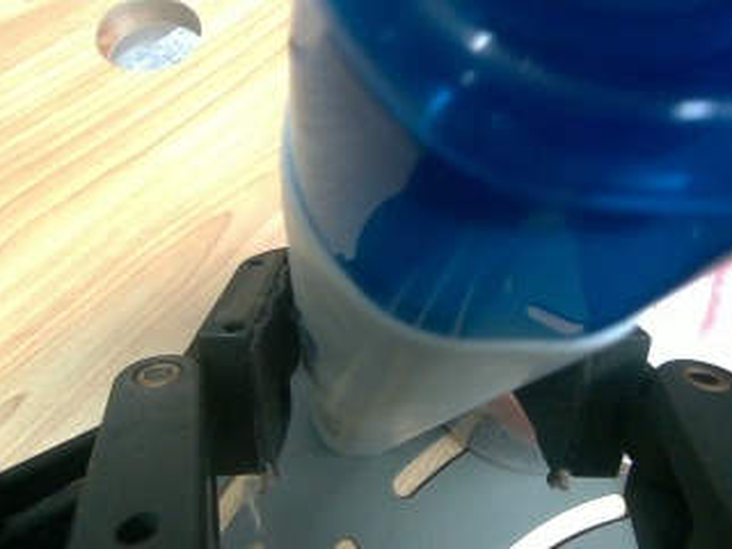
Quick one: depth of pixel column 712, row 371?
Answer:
~7 centimeters.
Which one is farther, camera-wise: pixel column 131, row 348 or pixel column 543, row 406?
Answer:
Pixel column 131, row 348.
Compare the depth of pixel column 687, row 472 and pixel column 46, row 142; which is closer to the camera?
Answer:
Pixel column 687, row 472.
